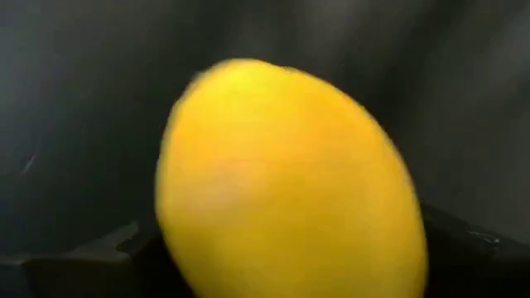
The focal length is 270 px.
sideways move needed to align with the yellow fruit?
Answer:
left by 4 mm
